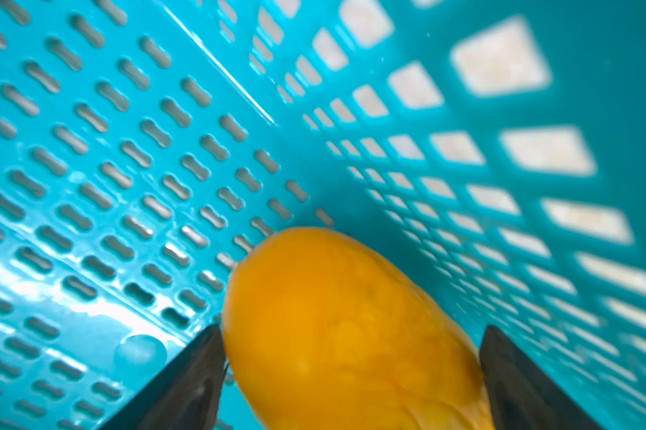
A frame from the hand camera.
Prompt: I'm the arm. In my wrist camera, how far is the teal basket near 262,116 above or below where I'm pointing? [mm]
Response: Up 59 mm.

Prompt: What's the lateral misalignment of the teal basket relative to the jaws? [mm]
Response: Left 34 mm.

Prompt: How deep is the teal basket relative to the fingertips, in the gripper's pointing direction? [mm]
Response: 40 mm.

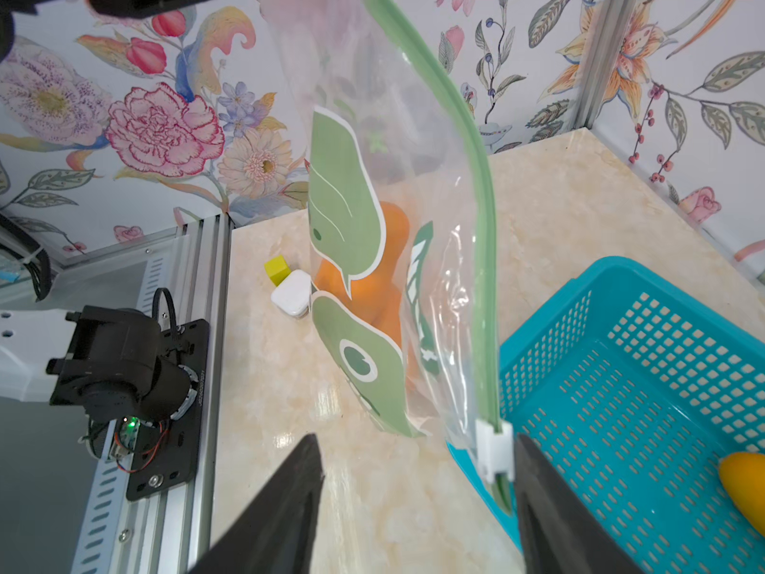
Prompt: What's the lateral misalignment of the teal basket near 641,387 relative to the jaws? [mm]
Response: Right 245 mm.

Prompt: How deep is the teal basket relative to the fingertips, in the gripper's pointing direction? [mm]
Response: 210 mm.

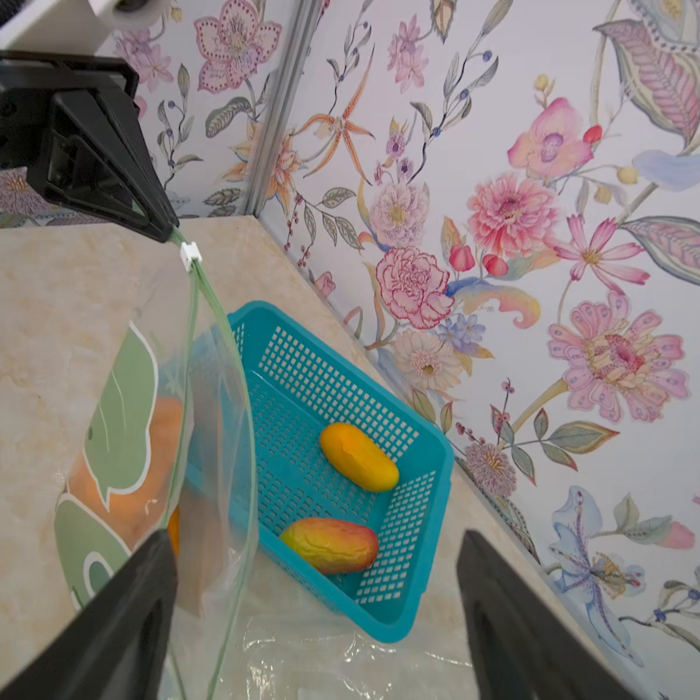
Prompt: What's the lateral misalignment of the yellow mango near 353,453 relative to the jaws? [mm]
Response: Right 38 mm.

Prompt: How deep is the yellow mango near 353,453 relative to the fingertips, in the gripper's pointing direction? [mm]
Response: 347 mm.

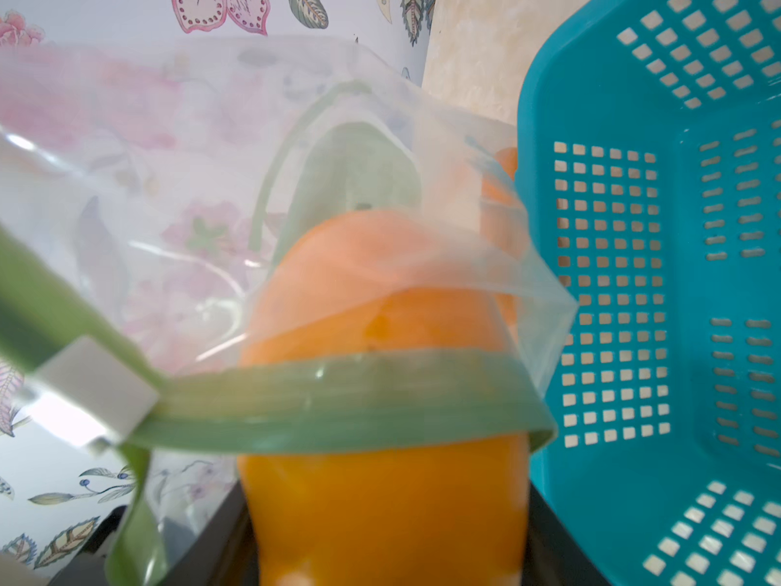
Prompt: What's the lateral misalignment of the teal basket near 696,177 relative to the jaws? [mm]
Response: Right 180 mm.

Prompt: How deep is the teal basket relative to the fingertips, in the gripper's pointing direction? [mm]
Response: 143 mm.

